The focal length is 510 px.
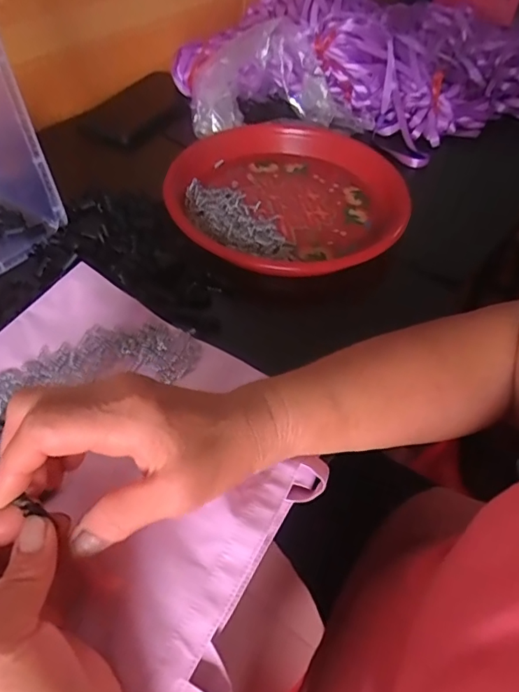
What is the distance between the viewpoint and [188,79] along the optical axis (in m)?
0.596

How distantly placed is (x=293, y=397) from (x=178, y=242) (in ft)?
0.713

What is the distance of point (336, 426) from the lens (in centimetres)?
30.3

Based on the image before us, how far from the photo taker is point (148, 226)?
0.468 meters

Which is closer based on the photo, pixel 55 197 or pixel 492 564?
pixel 492 564

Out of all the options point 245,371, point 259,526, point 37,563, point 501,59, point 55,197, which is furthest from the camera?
point 501,59

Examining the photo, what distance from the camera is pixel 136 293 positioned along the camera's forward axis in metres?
0.421

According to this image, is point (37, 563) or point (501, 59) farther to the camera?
point (501, 59)

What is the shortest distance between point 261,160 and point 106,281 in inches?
10.02

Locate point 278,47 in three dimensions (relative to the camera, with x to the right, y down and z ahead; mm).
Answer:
(21, -334, 569)

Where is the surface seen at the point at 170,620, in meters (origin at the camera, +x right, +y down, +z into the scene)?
(-0.047, 0.144, 0.268)

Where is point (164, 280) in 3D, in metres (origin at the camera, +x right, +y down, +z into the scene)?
(-0.081, -0.056, 0.436)

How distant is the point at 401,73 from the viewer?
63.1cm

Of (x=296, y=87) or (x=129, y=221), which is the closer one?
(x=129, y=221)

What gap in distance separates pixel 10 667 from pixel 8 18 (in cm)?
59.8

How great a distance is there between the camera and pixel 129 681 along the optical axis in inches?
9.84

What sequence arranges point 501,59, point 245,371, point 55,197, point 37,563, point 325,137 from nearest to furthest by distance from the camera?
1. point 37,563
2. point 245,371
3. point 55,197
4. point 325,137
5. point 501,59

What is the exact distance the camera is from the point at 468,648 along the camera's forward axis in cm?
23.5

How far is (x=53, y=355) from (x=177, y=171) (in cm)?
24.0

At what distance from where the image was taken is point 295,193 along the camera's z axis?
53.9 centimetres

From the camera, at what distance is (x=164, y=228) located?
1.518ft

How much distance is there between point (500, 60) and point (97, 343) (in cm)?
67.3

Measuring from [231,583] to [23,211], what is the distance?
379 millimetres
